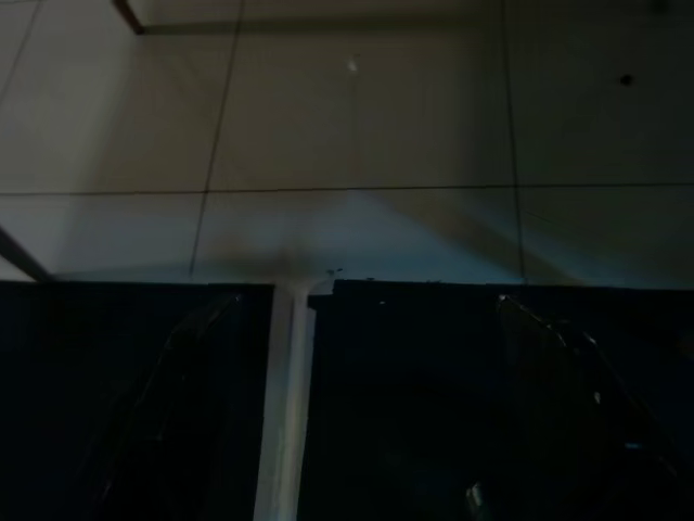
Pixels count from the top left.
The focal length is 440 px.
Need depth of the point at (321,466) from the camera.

Approximately 0.653 m.

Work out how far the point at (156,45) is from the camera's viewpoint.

It's 0.976 m away.

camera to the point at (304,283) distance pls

It's roughly 0.765 m from the lens.

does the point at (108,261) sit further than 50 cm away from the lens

Yep.

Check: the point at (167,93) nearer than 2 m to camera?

Yep.

